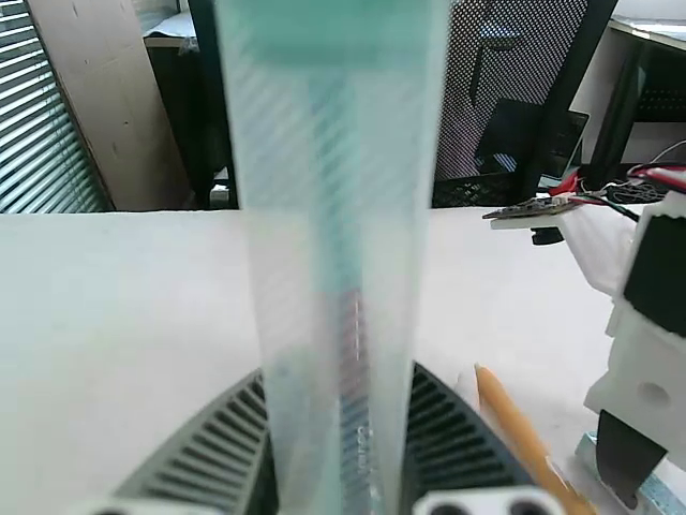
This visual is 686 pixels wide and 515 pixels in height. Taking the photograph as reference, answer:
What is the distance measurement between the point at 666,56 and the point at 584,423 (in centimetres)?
186.6

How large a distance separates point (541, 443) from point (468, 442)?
134 millimetres

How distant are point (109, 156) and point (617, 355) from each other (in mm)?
1030

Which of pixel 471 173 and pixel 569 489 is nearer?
pixel 569 489

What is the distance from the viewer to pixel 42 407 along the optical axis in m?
0.267

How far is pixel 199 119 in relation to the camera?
1.409m

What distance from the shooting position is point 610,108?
1.811 m

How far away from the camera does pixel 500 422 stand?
0.260 metres

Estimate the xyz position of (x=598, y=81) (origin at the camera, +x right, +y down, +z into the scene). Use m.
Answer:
(0.967, -0.669, 1.846)

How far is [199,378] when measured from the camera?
28.7cm

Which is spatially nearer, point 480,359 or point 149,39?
point 480,359

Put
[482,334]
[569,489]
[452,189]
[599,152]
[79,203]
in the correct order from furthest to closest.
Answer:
[599,152]
[79,203]
[452,189]
[482,334]
[569,489]

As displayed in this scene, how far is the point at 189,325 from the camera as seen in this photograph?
32.6cm

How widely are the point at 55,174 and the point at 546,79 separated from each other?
0.826m

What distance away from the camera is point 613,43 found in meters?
1.776

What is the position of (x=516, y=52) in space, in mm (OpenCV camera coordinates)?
(193, -230, 546)

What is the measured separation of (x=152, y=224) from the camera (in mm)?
434
